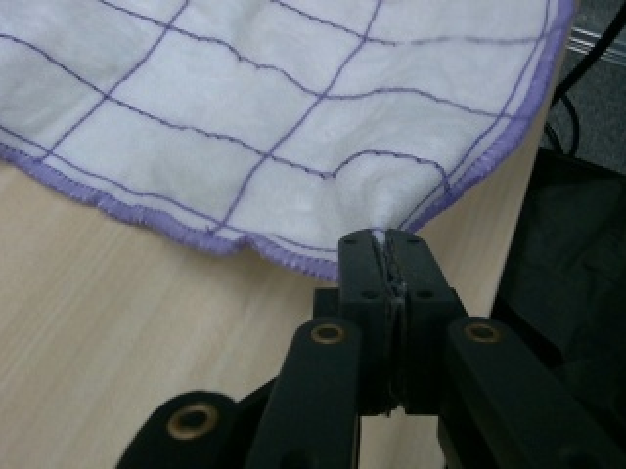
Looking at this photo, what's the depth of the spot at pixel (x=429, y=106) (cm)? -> It's roughly 16.2 cm from the lens.
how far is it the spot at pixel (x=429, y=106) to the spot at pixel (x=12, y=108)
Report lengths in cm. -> ~16.8 cm
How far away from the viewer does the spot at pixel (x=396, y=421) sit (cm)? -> That's 13.5 cm.
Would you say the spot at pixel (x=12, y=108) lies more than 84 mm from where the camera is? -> yes
